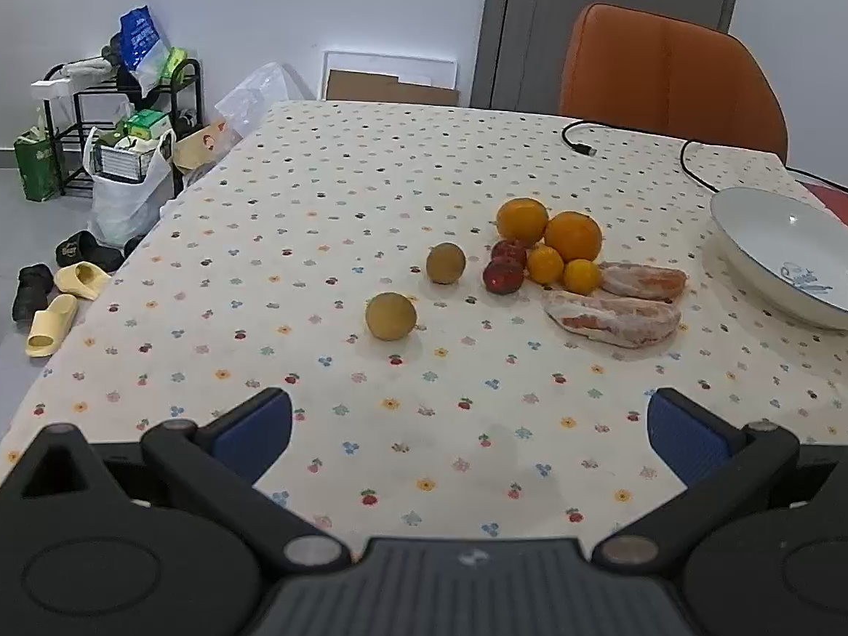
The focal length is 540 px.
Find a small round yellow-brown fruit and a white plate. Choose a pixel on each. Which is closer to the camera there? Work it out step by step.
Small round yellow-brown fruit: pixel (391, 315), depth ≈ 29.2 cm
White plate: pixel (791, 249), depth ≈ 46.2 cm
Comparison: 29.2 < 46.2
Closer: small round yellow-brown fruit
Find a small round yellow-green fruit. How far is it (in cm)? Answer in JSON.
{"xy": [448, 259], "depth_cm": 34.6}
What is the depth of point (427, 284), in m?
0.351
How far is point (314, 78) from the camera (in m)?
1.791
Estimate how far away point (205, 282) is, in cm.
31.6
